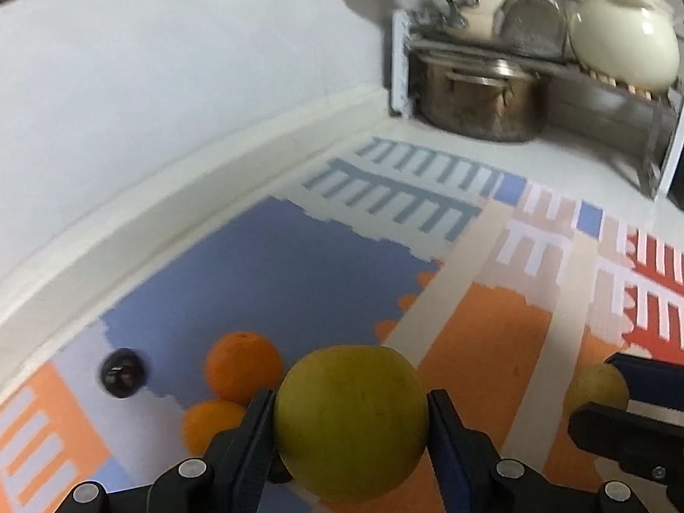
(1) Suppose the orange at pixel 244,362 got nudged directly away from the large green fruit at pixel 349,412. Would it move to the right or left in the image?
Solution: Left.
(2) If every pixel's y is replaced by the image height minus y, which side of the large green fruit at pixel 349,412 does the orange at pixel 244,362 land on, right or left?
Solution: Left.
